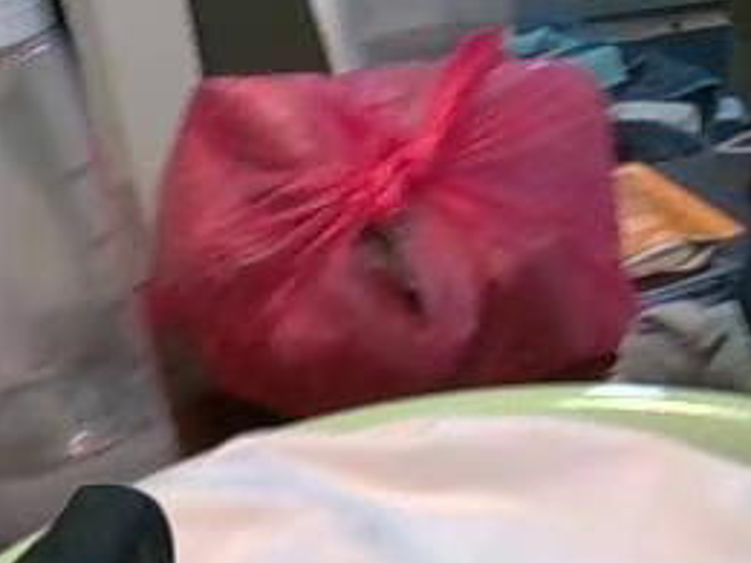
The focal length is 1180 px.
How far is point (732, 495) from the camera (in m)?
0.220
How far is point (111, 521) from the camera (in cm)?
9.4
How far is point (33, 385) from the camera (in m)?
0.279
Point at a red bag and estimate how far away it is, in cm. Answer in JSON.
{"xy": [397, 232], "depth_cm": 36.2}
